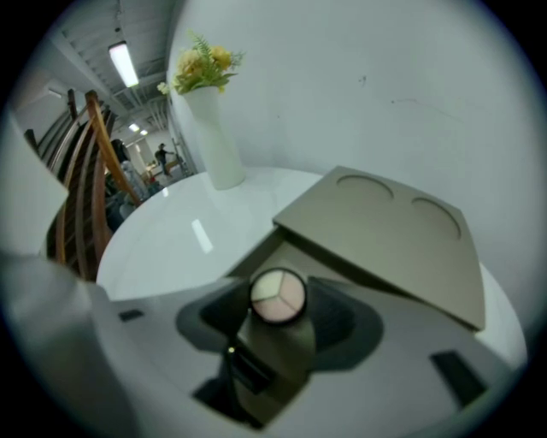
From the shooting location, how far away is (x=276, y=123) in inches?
13.77

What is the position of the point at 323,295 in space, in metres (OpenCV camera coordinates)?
(0.034, 0.058, 0.082)

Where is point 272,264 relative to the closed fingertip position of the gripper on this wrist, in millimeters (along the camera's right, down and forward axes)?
(2, 5, 40)

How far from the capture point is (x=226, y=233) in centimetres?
20.1

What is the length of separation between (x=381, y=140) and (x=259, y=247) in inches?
11.14

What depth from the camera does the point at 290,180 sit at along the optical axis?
307 millimetres

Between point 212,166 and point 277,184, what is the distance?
0.17 metres

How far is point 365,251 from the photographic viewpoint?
9.7cm

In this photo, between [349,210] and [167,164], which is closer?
[349,210]

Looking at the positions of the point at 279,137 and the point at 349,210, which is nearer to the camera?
the point at 349,210

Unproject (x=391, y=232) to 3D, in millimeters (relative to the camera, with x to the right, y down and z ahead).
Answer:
(116, 17, 104)

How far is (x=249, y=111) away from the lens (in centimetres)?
39.9

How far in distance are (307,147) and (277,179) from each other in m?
0.12

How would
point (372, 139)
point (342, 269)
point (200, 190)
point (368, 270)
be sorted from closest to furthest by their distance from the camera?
point (368, 270) → point (342, 269) → point (372, 139) → point (200, 190)

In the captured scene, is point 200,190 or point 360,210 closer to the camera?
point 360,210

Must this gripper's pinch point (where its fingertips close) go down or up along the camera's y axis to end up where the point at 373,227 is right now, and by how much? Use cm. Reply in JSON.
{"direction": "up", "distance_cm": 4.1}

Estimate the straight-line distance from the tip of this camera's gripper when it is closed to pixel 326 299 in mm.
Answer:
52

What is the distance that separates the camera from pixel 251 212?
23.2cm

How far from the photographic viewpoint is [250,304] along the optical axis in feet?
0.34

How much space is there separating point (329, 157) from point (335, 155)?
0.02 metres

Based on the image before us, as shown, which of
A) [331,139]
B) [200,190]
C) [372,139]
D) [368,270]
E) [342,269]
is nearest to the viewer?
[368,270]

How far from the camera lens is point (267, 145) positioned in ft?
1.42

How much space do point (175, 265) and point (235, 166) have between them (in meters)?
0.25

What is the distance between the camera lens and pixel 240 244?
0.18 meters

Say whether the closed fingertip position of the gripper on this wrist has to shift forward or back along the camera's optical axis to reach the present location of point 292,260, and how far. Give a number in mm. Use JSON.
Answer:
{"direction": "forward", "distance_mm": 41}

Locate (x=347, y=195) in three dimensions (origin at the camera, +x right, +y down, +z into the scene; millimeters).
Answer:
(93, -27, 156)

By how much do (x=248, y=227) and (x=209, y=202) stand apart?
14.8 centimetres
